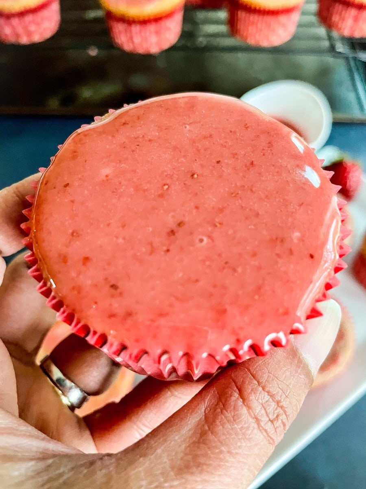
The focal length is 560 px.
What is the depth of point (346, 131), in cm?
21.4
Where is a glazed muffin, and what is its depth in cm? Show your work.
Pixel: (186, 235)
Edge pixels: (25, 240), (345, 230)
Size in the image = sqrt((345 - 25)^2 + (240 - 230)^2) = 320 px
True size: about 6.4 cm
Depth = focal length * true size / size in the image = 560 * 6.4 / 320 = 11.2 cm
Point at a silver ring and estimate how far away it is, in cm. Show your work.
Pixel: (64, 386)
Edge pixels: (42, 360), (81, 406)
Size in the image = sqrt((81 - 42)^2 + (406 - 360)^2) = 60 px
True size: about 1.7 cm
Depth = focal length * true size / size in the image = 560 * 1.7 / 60 = 15.9 cm
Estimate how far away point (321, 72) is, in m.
0.222
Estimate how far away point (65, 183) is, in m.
0.116
